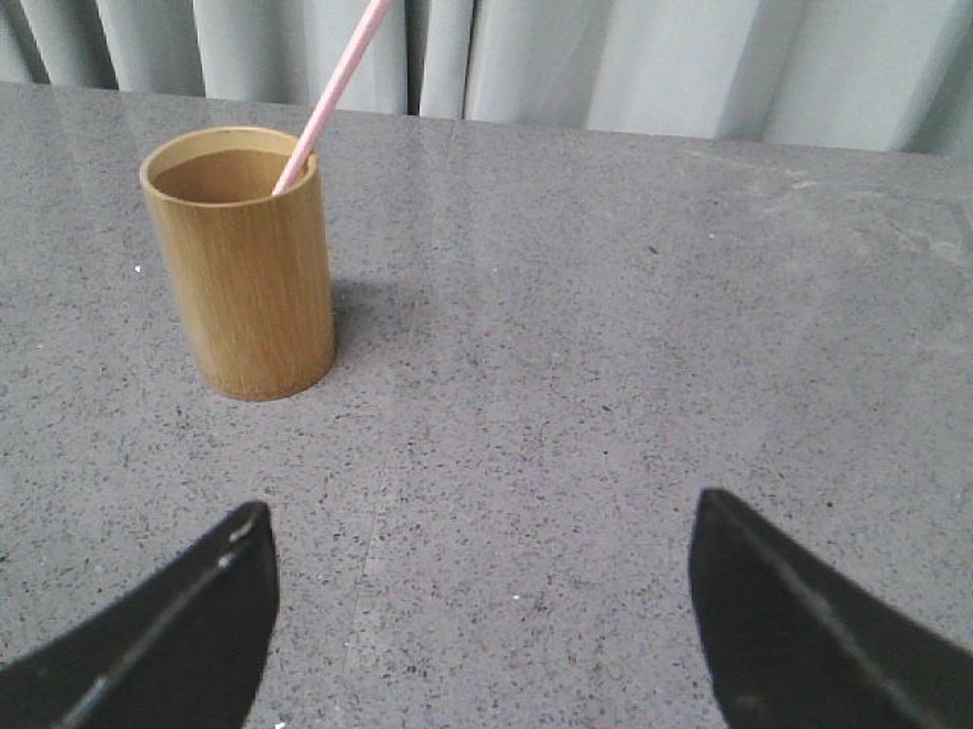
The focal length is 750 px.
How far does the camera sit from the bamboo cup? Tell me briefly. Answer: Approximately 35.1 cm.
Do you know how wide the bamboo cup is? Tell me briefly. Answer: Maybe 7.7 cm.
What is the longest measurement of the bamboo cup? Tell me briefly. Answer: Roughly 14.6 cm.
